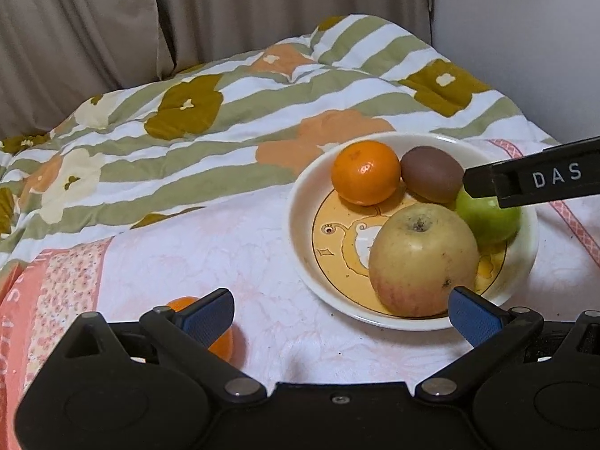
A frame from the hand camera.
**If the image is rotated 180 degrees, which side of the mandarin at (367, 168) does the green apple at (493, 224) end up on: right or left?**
Left

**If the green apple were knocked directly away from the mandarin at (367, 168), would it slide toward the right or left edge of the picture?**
Right

